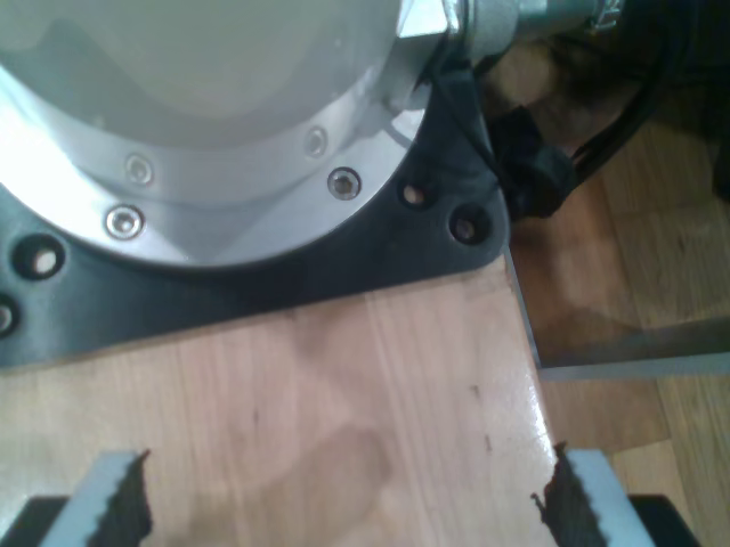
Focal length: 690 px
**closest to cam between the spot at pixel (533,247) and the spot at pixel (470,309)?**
the spot at pixel (470,309)

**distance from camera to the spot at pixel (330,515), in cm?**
17.6 cm

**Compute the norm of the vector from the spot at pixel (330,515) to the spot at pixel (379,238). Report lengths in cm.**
7.2 cm

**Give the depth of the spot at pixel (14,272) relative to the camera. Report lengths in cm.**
16.8 cm

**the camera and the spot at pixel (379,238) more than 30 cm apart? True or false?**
false

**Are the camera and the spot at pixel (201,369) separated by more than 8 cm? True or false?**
true

